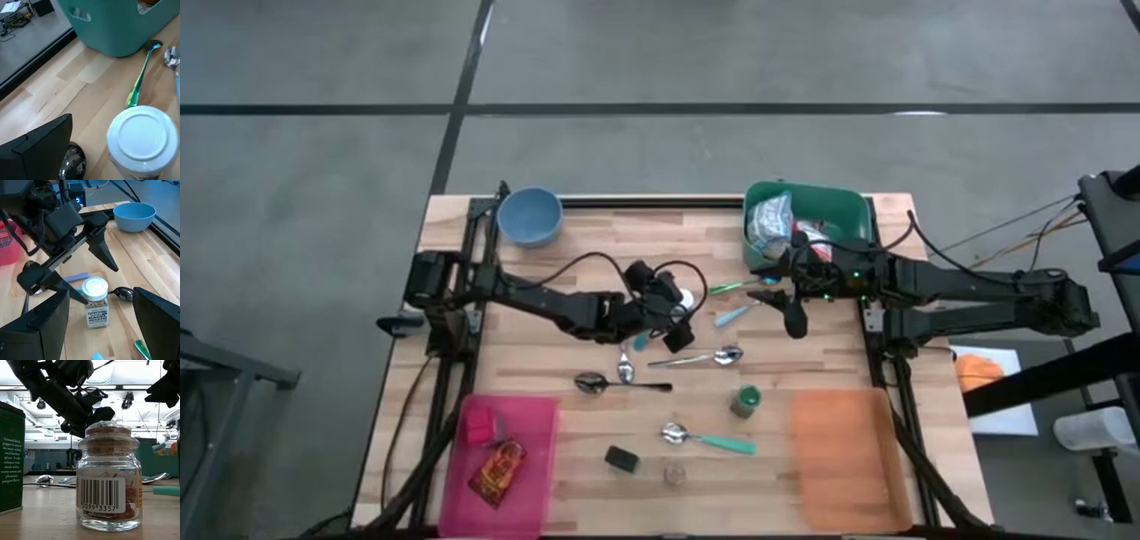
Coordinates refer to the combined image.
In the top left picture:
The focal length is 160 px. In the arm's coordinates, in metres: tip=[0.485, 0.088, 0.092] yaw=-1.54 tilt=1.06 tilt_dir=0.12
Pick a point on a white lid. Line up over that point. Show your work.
White lid: at (143, 134)
Going straight down, the gripper lands at: (129, 119)
Error right in the picture ≈ 0.008 m
Error up in the picture ≈ -0.011 m
Picture right, in the arm's axes = (cos(yaw), sin(yaw)) = (cos(-1.54), sin(-1.54)) = (0.031, -1.000)
Picture up, in the arm's axes = (-sin(yaw), cos(yaw)) = (1.000, 0.031)
Move = error right × picture right + error up × picture up = 0.008 × (0.031, -1.000) + (-0.011) × (1.000, 0.031) = (-0.011, -0.008) m
Target = tip + move = (0.485, 0.088) + (-0.011, -0.008) = (0.474, 0.080) m
Length of the move = √((-0.011)² + (-0.008)²) = 0.014 m
Lined up before moving (within 0.02 m)? 0.014 < 0.02, so yes
